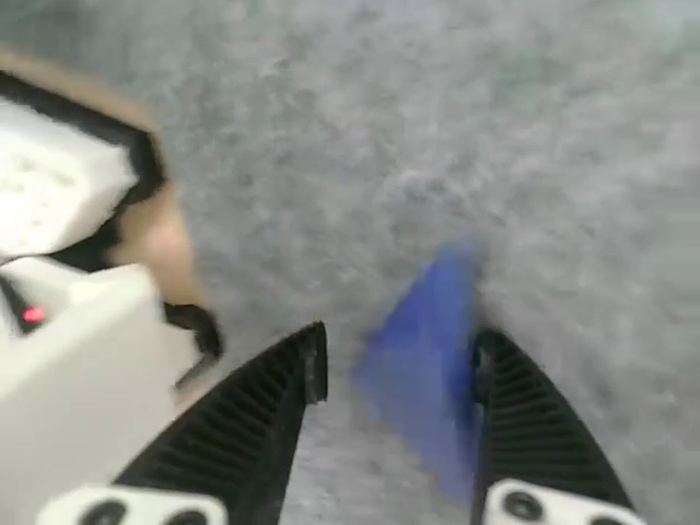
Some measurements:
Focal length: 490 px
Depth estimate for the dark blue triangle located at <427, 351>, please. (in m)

approximately 0.116 meters

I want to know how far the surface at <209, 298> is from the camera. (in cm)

approximately 14.0 centimeters

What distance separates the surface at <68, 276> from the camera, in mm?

approximately 128 millimeters

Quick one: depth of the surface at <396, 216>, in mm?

approximately 113 millimeters

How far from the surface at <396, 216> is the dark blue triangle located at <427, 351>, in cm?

approximately 3.3 centimeters

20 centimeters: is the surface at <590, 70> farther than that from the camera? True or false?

false

